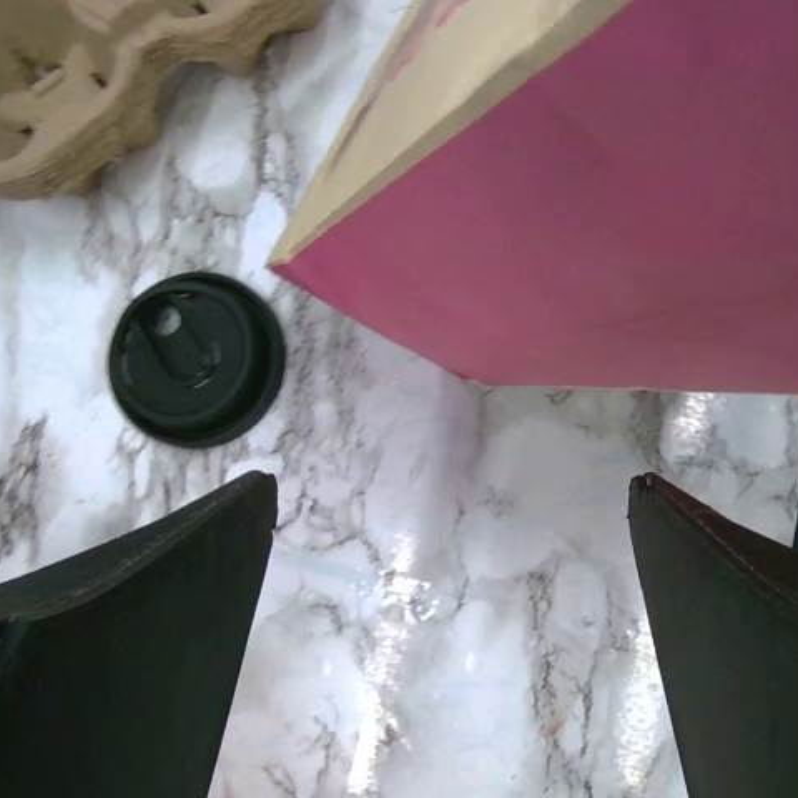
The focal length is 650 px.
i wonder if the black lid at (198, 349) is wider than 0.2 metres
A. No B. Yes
A. No
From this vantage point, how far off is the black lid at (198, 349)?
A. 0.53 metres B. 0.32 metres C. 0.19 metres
B. 0.32 metres
